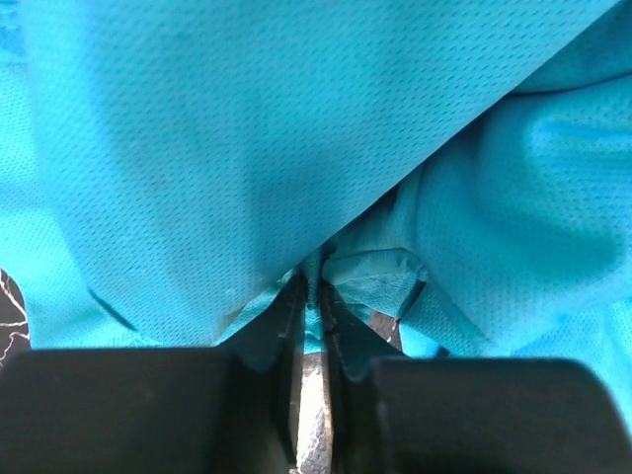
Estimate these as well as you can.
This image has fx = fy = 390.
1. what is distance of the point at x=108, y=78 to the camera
69 mm
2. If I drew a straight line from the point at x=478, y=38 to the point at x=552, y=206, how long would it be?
40 mm
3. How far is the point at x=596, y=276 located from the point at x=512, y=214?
22 mm
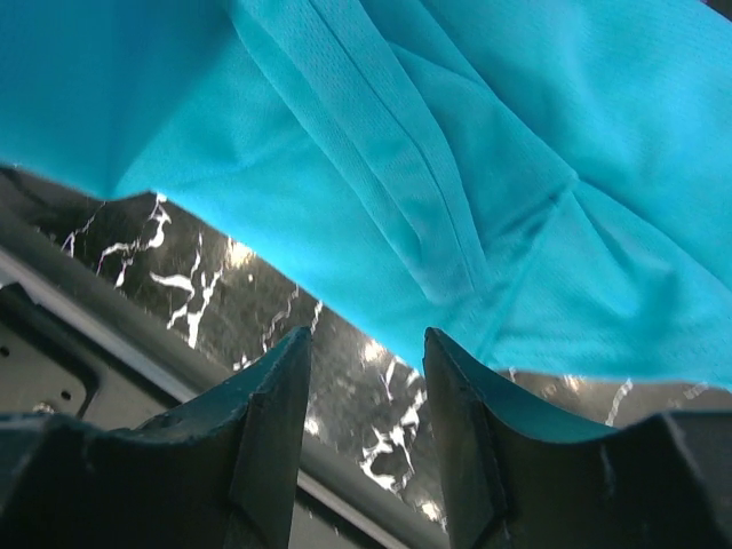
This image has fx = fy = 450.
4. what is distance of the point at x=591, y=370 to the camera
173 mm
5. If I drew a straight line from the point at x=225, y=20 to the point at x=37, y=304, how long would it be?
194 mm
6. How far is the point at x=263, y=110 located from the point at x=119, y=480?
147 mm
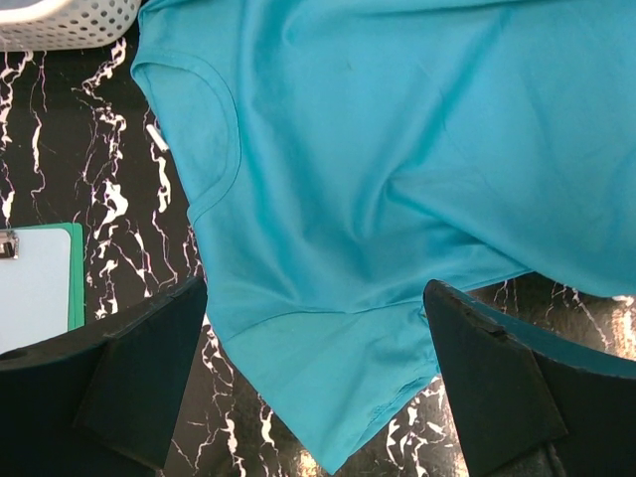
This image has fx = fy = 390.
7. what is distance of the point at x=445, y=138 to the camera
314 mm
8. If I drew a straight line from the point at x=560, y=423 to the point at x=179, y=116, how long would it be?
362 mm
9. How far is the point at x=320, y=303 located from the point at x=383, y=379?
78 mm
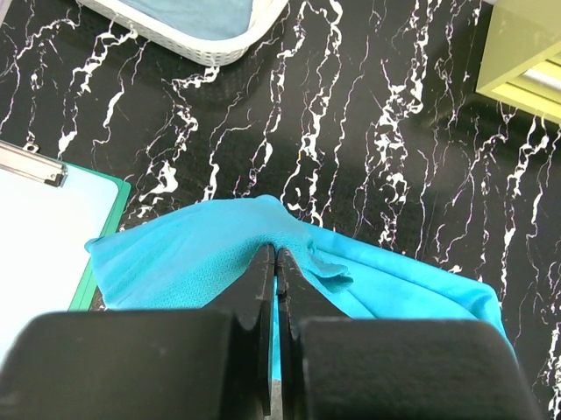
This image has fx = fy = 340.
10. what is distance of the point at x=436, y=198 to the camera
478 mm
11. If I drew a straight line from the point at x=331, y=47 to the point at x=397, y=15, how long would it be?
117 mm
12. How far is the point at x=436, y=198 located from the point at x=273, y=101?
261 mm
